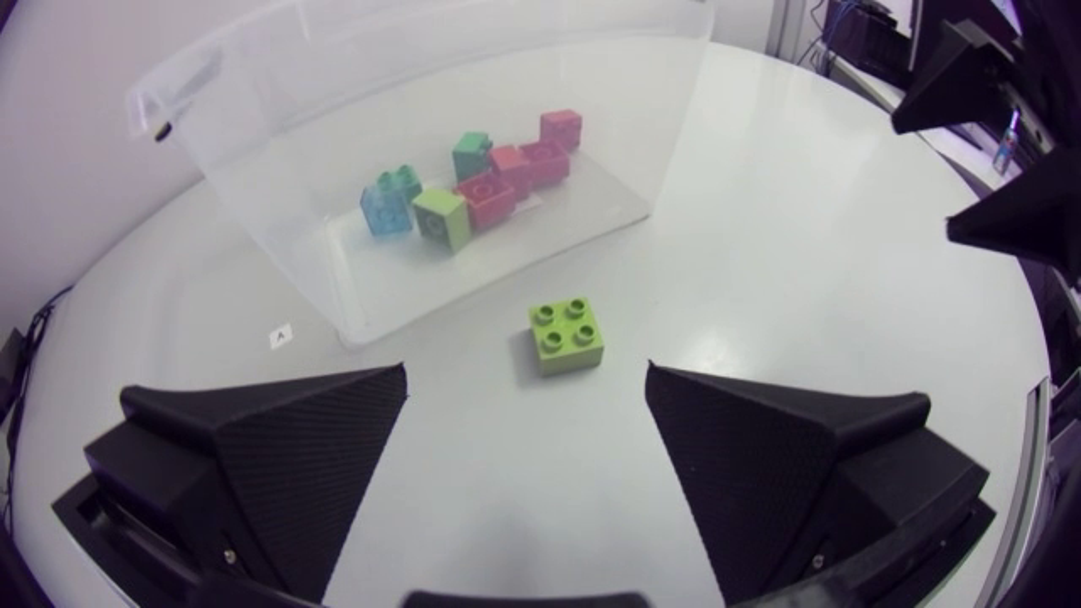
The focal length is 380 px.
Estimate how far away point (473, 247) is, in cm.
20.1
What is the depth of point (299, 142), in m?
0.111
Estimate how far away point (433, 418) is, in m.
0.179
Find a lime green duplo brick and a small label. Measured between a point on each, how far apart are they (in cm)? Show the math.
Lime green duplo brick: at (568, 340), depth ≈ 18.4 cm
Small label: at (282, 335), depth ≈ 21.6 cm
Gap across the image ≈ 18.2 cm
Depth gap = 21.6 − 18.4 = 3.2 cm
Straight-line distance = √(gap across the image² + depth gap²) = √(18.2² + 3.2²) = 18.5 cm
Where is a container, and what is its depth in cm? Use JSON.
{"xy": [335, 92], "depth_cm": 10.4}
